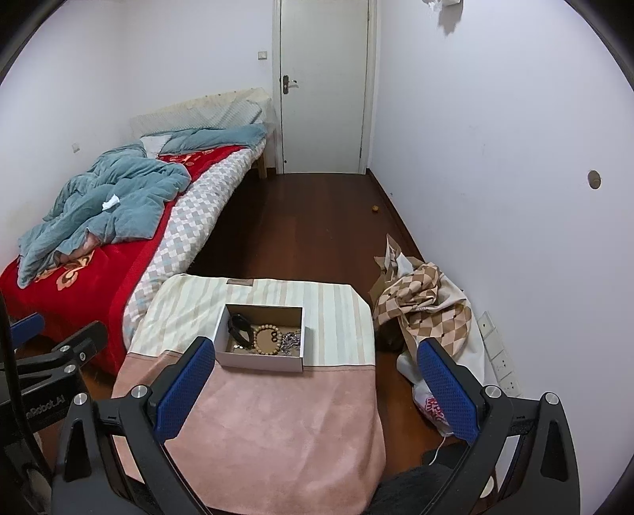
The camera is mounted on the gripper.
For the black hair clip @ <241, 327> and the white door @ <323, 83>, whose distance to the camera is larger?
the white door

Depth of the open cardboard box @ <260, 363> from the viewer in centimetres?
43.8 centimetres

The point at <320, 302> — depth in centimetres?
60.0 centimetres

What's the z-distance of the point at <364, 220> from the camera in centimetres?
173.2 centimetres

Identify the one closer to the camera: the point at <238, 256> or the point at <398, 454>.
the point at <398, 454>

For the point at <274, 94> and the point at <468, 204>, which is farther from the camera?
the point at <274, 94>

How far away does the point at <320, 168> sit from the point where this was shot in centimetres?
237.4 centimetres

